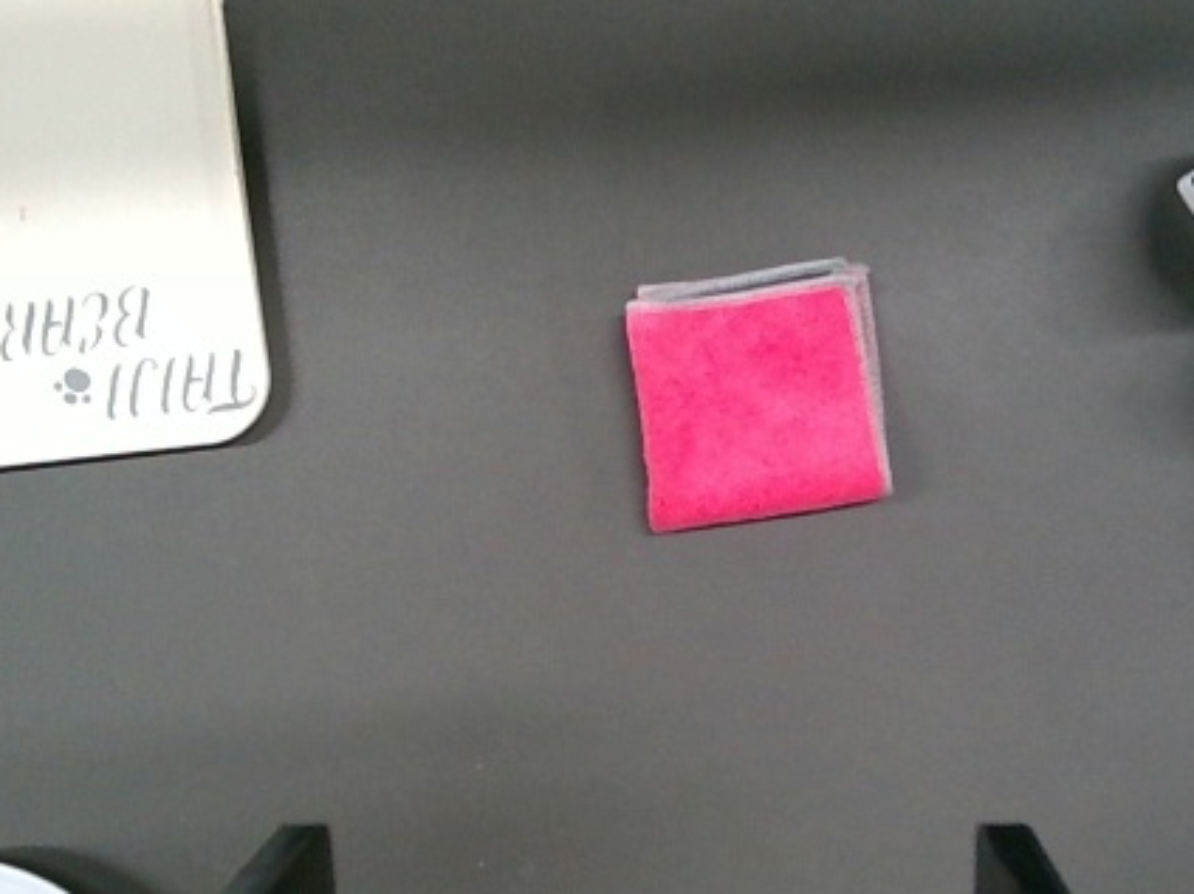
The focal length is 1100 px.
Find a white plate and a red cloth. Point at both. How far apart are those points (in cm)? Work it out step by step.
White plate: at (29, 277), depth ≈ 56.4 cm
Red cloth: at (757, 368), depth ≈ 53.7 cm
Gap in the image plane ≈ 38.1 cm
Depth gap = 56.4 − 53.7 = 2.7 cm
Distance = √(gap in the image plane² + depth gap²) = √(38.1² + 2.7²) = 38.2 cm
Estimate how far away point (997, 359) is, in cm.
55.1
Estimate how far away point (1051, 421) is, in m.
0.55
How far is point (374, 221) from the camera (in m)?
0.56
